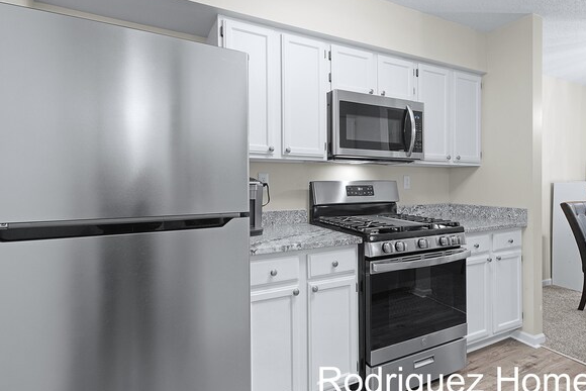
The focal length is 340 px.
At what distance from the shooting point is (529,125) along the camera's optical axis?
8.47 feet

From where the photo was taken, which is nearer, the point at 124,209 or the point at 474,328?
the point at 124,209

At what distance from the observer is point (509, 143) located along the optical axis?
8.95 feet

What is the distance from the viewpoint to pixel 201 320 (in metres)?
1.23

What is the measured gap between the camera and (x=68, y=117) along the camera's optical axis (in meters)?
1.02

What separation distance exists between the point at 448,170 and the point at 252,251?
240cm

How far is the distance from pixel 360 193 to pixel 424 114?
77 centimetres

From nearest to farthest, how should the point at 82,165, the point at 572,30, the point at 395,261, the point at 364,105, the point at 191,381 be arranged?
the point at 82,165 → the point at 191,381 → the point at 395,261 → the point at 364,105 → the point at 572,30

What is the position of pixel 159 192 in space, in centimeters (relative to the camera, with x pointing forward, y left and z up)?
(114, 45, 1)

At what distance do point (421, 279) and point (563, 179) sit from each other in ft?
11.2

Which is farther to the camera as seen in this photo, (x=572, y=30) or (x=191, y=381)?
(x=572, y=30)

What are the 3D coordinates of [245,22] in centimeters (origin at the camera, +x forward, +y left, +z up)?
(197, 28, 101)

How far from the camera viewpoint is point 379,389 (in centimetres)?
188

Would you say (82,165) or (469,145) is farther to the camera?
(469,145)

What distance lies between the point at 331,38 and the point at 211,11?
78 centimetres

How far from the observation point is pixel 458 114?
2.80 m

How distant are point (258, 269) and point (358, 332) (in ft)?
2.37

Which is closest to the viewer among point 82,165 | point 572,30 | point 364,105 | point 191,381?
point 82,165

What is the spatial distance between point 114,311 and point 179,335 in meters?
0.23

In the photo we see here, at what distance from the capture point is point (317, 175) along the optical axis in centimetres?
256

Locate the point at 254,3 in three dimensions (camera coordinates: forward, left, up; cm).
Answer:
(194, 23, 111)

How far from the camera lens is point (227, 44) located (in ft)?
6.25

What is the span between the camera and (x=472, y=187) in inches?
120
